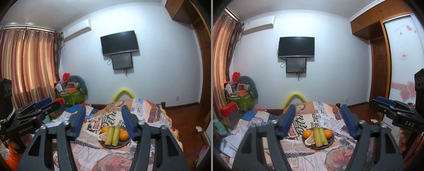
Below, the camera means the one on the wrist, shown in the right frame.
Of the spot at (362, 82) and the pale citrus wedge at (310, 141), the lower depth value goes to the pale citrus wedge at (310, 141).
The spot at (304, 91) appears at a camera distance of 1.67m.
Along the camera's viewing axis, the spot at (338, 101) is 1.94m out.
